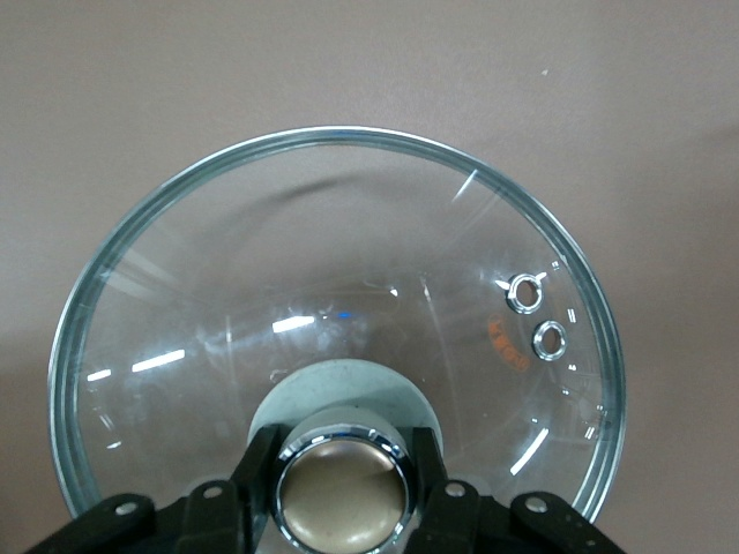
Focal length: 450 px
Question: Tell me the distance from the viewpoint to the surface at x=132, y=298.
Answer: 228 mm

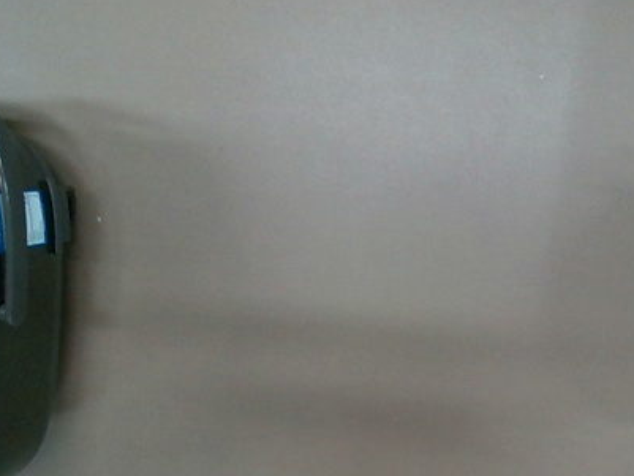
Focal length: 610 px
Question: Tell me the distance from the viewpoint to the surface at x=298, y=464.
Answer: 615 mm

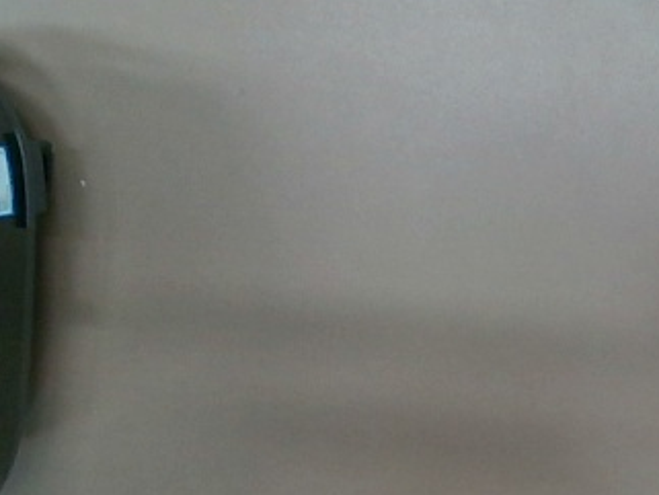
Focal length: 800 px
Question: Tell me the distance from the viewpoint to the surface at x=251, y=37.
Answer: 595 mm

